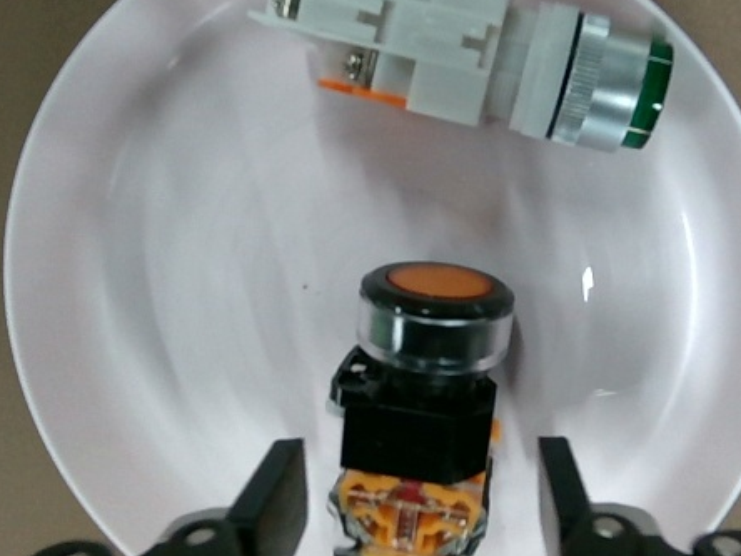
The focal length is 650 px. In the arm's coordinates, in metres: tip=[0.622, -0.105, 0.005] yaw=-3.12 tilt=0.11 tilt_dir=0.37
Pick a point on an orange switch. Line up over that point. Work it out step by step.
Orange switch: pixel (426, 388)
Where the gripper would land: (420, 466)
Offset right in the picture ≈ 0.005 m
Offset up in the picture ≈ 0.029 m
Picture right, in the arm's axes = (cos(yaw), sin(yaw)) = (cos(-3.12), sin(-3.12)) = (-1.000, -0.022)
Picture up, in the arm's axes = (-sin(yaw), cos(yaw)) = (0.022, -1.000)
Move = offset right × picture right + offset up × picture up = 0.005 × (-1.000, -0.022) + 0.029 × (0.022, -1.000) = (-0.004, -0.029) m
Goal = tip + move = (0.622, -0.105) + (-0.004, -0.029) = (0.618, -0.134) m
Length of the move = √((-0.004)² + (-0.029)²) = 0.029 m
Lined up to begin with (within 0.02 m)? 0.029 ≥ 0.02, so no
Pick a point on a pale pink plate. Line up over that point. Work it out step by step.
Pale pink plate: pixel (109, 246)
Where the gripper would land: (420, 466)
Offset right in the picture ≈ -0.083 m
Offset up in the picture ≈ 0.056 m
Picture right, in the arm's axes = (cos(yaw), sin(yaw)) = (cos(-3.12), sin(-3.12)) = (-1.000, -0.022)
Picture up, in the arm's axes = (-sin(yaw), cos(yaw)) = (0.022, -1.000)
Move = offset right × picture right + offset up × picture up = -0.083 × (-1.000, -0.022) + 0.056 × (0.022, -1.000) = (0.084, -0.054) m
Goal = tip + move = (0.622, -0.105) + (0.084, -0.054) = (0.706, -0.159) m
Length of the move = √(0.084² + (-0.054)²) = 0.100 m
Lined up to begin with (within 0.02 m)? 0.100 ≥ 0.02, so no
